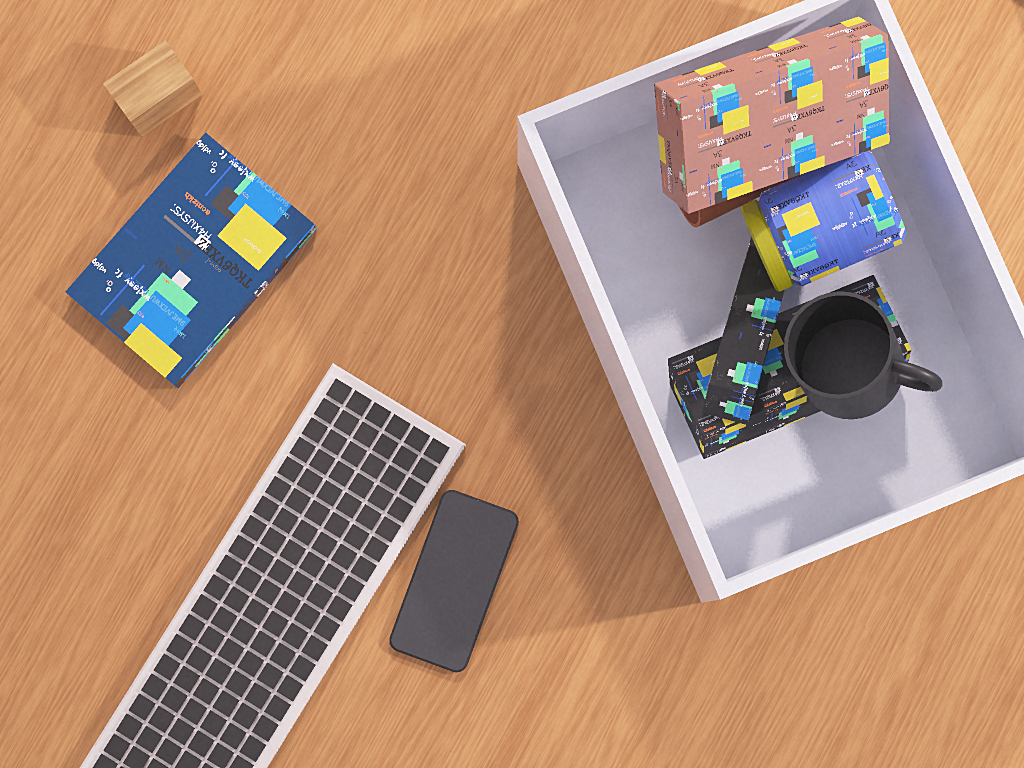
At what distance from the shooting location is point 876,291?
1746 mm

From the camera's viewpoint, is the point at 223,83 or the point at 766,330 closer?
the point at 766,330

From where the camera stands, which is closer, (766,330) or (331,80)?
(766,330)

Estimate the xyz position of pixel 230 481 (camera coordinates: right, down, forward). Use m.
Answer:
(-0.235, 0.081, 1.797)

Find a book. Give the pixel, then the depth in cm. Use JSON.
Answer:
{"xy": [191, 260], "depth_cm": 180.0}

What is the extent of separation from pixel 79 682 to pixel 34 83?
508 millimetres

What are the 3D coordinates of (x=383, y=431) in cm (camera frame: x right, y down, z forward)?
(-10.7, 3.9, 178.8)

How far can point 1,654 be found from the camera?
5.846ft

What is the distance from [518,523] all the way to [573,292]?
19.7cm

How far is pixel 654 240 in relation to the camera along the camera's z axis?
5.960 feet

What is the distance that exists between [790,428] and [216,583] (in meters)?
0.492

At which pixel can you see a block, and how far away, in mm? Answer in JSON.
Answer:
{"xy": [153, 88], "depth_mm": 1781}

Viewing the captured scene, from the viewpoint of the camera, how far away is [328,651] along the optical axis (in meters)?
1.767

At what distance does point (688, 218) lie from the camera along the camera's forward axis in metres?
1.770

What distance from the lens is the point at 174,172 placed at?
1.808 meters

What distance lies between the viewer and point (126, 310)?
1795 mm

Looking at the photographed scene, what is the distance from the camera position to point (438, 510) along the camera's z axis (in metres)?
1.786

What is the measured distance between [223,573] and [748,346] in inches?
18.42
